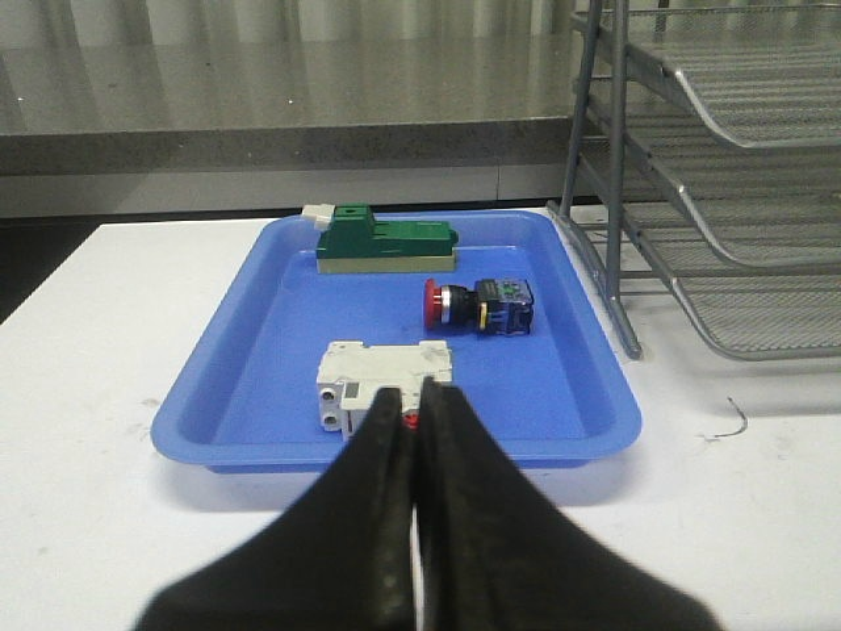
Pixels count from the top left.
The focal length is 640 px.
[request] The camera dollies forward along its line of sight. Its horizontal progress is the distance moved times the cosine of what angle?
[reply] 31°
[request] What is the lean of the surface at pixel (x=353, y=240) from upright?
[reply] 5°
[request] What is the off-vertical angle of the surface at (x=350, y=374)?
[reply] 89°
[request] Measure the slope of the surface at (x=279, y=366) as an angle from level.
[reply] 1°
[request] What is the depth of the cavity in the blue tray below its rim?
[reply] 3.0 cm
